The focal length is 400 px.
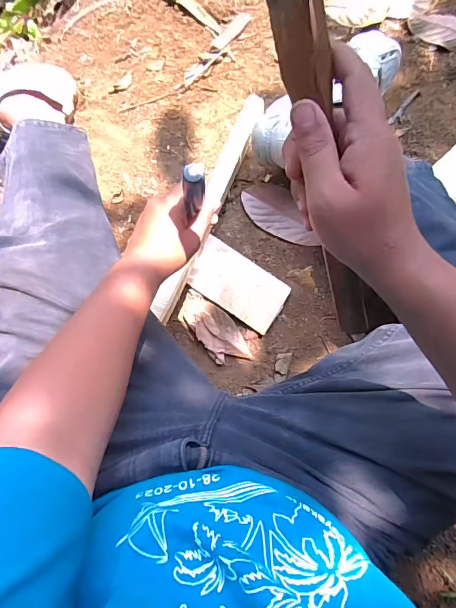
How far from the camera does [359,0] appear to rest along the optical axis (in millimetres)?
739

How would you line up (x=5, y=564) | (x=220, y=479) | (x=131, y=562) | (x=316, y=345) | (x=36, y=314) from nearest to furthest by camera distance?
(x=5, y=564)
(x=131, y=562)
(x=220, y=479)
(x=36, y=314)
(x=316, y=345)

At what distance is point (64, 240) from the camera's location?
1.870ft

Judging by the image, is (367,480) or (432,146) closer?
(367,480)

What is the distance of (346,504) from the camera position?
39.5 centimetres

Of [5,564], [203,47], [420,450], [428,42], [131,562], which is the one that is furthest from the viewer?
[203,47]

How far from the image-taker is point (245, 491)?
32.5cm

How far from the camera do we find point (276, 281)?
0.657 metres

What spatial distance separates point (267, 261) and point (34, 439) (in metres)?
0.485

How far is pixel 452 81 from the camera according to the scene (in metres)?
0.714

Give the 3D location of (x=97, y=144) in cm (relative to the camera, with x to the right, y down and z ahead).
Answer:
(-25.1, -30.5, 77.3)

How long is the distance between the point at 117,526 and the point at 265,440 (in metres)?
0.173

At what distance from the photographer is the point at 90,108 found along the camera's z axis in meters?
0.824

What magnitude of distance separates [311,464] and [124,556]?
0.687ft

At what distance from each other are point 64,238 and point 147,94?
1.294ft

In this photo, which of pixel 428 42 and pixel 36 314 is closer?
pixel 36 314

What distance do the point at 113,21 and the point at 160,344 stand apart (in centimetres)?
78.1

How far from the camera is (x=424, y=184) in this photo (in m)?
0.563

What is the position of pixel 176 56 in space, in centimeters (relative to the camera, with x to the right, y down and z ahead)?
(-10.2, -49.5, 80.6)

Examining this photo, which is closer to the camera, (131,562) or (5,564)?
(5,564)

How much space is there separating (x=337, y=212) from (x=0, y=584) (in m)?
0.259

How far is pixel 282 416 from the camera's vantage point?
1.441ft

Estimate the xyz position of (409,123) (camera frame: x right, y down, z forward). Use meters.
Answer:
(0.318, -0.315, 0.705)
